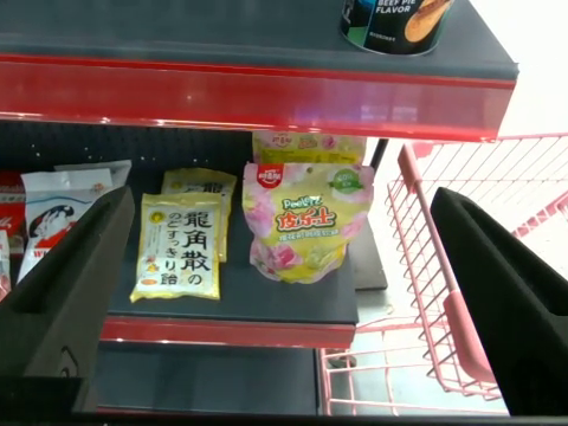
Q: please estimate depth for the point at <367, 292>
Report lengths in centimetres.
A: 115.9 cm
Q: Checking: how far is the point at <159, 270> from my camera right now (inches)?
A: 22.6 in
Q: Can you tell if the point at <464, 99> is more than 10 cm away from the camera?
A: yes
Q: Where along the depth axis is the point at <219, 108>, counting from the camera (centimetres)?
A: 24.5 cm
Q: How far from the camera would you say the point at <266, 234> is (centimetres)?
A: 54.4 cm
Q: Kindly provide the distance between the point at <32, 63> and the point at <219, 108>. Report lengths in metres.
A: 0.117 m
